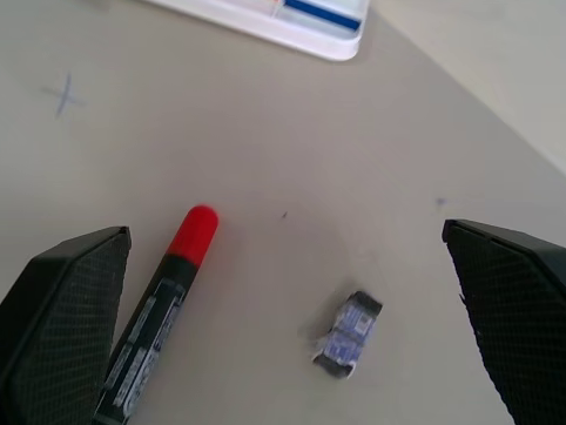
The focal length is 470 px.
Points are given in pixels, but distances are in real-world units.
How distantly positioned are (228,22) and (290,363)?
22.1 centimetres

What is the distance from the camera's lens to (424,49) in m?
0.35

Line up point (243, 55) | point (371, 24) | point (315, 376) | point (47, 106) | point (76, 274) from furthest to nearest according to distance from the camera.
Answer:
point (371, 24) > point (243, 55) > point (47, 106) > point (315, 376) > point (76, 274)

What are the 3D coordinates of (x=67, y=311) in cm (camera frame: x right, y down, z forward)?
(-3.2, 1.5, 6.7)

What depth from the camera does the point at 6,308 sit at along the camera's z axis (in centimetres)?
6.2

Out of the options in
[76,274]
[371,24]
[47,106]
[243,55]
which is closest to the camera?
[76,274]

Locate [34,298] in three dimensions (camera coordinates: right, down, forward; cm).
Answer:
(-3.5, 1.2, 6.4)

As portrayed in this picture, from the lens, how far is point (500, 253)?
0.271 ft

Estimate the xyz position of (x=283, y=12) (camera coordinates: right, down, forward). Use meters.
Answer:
(0.000, -0.140, 0.319)

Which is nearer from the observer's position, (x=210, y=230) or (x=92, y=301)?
(x=92, y=301)

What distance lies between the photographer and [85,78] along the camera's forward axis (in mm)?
268

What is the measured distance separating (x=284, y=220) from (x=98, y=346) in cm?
17.7

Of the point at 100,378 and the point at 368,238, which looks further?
the point at 368,238

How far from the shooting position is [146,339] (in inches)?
7.57

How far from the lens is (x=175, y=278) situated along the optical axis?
0.21m

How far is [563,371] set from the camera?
0.225ft

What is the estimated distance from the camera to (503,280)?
83 mm

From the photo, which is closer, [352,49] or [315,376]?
[315,376]

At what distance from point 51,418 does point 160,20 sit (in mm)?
292

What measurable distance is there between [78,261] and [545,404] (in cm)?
7.5

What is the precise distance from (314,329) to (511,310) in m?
0.15

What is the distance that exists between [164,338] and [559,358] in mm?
164

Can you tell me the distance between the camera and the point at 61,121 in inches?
9.92
